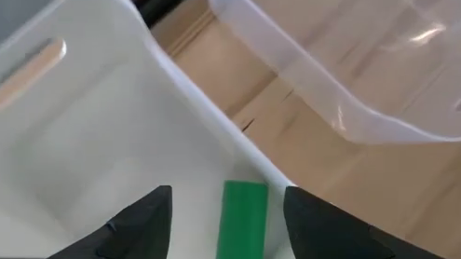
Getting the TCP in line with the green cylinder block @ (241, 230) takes one centimetre right and six centimetres down.
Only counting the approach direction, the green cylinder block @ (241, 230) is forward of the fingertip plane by seven centimetres.
